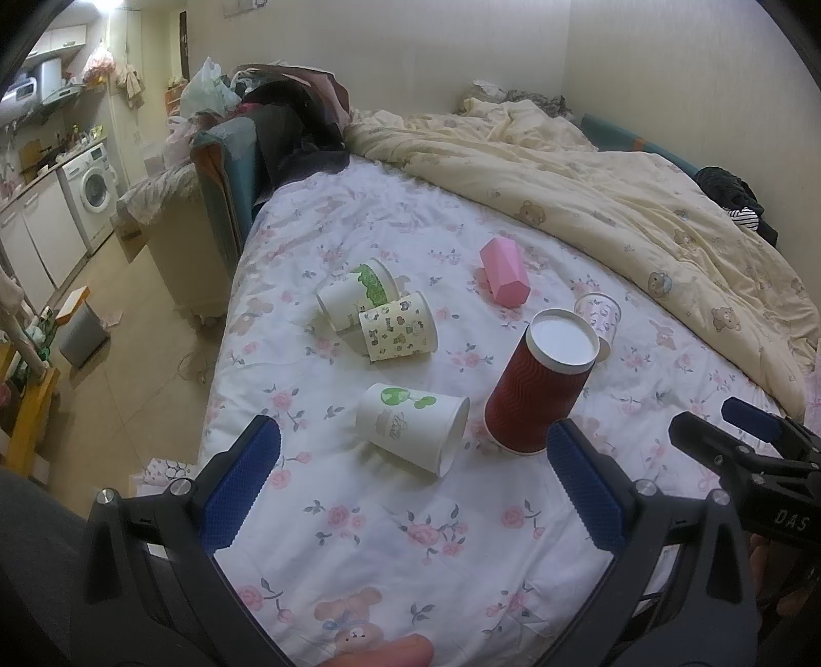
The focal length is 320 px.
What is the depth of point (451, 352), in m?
0.369
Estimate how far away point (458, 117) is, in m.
1.163
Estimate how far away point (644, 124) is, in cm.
90.9
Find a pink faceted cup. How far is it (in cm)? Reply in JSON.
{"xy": [506, 277], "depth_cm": 41.6}
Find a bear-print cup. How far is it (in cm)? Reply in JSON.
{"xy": [397, 328], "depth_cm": 31.8}
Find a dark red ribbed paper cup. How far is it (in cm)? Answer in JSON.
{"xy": [539, 385], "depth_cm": 22.4}
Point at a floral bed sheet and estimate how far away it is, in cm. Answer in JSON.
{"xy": [410, 538], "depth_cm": 21.4}
